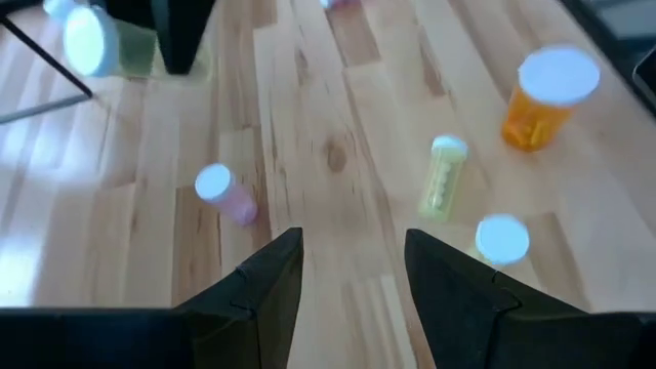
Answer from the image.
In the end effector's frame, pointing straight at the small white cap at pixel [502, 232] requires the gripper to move down.
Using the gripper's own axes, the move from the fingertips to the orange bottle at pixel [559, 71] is 138 mm to the right, 53 mm up and 130 mm forward.
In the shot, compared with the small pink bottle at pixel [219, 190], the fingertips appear lower.
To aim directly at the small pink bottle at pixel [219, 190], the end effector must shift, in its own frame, down.
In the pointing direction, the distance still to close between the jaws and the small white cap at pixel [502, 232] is 64 mm.
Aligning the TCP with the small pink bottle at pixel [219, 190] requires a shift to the left.
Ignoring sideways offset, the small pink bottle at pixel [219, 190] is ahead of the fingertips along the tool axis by 115 mm.
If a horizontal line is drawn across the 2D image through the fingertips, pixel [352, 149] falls above it.
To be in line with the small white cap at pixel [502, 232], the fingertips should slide 83 mm to the right.
